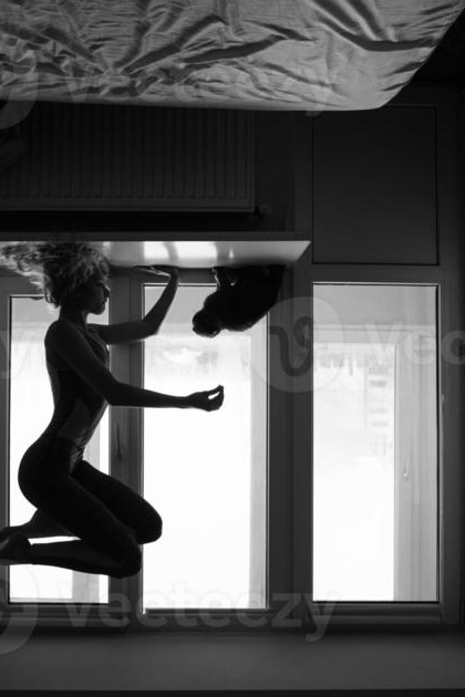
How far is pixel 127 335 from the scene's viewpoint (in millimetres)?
1777

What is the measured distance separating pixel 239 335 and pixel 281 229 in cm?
45

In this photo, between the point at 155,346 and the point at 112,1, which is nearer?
the point at 112,1

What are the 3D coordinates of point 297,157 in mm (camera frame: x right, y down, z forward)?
(200, -595, 2265)

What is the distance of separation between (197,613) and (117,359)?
2.81 feet

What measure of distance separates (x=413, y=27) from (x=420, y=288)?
1.15 meters

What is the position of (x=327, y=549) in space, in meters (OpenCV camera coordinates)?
(0.30, 0.65, 2.33)

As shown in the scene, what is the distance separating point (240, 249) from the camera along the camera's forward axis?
1.82 metres

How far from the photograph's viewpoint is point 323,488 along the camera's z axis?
7.64ft

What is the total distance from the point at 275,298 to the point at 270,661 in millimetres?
1058

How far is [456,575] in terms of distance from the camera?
7.51ft

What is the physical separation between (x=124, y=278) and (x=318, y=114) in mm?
799

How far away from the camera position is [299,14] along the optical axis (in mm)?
1260

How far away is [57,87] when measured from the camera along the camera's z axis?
1542 millimetres

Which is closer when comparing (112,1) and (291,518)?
(112,1)

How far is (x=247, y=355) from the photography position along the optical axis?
234 cm

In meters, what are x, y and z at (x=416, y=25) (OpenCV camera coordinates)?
(0.33, -0.58, 1.31)

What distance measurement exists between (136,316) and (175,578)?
0.85m

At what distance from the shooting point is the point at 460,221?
2.32m

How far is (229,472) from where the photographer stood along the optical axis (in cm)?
233
